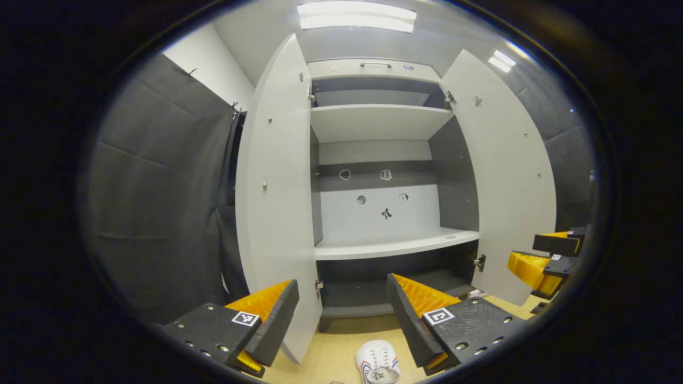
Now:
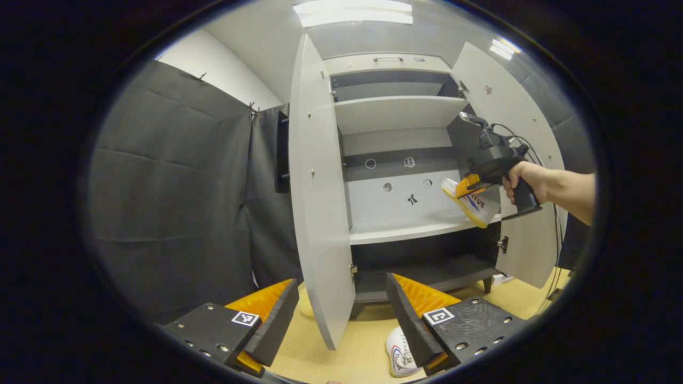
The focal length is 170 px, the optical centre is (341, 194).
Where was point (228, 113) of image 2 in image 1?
[209, 111]
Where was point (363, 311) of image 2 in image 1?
[331, 326]
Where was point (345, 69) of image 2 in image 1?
[329, 73]
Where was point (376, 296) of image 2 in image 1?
[344, 311]
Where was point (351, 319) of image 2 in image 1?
[318, 332]
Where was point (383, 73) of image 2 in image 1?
[368, 80]
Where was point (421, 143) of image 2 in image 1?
[400, 155]
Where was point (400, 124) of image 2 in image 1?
[380, 134]
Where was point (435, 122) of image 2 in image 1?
[417, 134]
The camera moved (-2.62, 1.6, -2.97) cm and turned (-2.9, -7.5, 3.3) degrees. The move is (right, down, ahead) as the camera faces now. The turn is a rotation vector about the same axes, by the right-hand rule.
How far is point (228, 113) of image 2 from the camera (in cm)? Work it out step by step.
Same point in image 1: (209, 111)
Lens distortion: too large to triangulate
Depth ≈ 84.6 cm
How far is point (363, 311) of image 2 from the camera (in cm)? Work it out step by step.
Same point in image 1: (331, 326)
Lens distortion: too large to triangulate
Depth ≈ 44.6 cm
